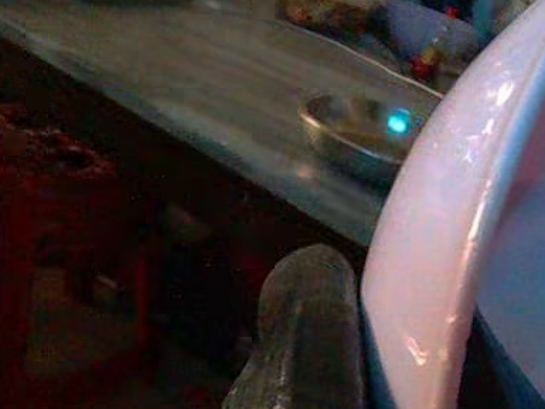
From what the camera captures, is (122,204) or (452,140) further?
(122,204)

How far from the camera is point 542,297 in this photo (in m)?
0.12

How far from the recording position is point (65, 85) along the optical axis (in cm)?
48.4

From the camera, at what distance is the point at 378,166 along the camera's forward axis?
40.7 cm

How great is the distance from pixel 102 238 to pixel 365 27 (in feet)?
1.69

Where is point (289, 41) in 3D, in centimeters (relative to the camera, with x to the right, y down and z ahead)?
(2.3, -21.0, 76.1)

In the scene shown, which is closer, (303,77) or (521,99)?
(521,99)

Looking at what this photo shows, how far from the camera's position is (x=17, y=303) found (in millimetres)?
773

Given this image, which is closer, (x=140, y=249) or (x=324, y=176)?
(x=324, y=176)

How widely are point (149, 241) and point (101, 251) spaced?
79mm

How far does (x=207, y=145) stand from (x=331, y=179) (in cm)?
9.3

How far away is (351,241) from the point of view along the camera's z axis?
1.193 feet

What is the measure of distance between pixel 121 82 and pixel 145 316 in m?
0.58

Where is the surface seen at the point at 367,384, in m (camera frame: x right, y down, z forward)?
(0.012, 0.022, 0.069)

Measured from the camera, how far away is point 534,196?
0.11 meters

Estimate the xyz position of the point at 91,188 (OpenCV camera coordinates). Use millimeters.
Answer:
(-245, -20, 806)

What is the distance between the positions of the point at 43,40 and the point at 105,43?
5.3 centimetres

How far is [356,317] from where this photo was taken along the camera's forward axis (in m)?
0.07

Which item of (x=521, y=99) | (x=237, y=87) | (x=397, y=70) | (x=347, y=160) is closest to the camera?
(x=521, y=99)

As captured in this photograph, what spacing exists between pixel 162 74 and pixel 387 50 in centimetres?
50.0

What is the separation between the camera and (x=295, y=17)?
2.839 ft

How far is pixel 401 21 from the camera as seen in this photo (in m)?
0.94

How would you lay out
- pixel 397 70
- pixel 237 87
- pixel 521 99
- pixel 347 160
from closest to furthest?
1. pixel 521 99
2. pixel 347 160
3. pixel 237 87
4. pixel 397 70
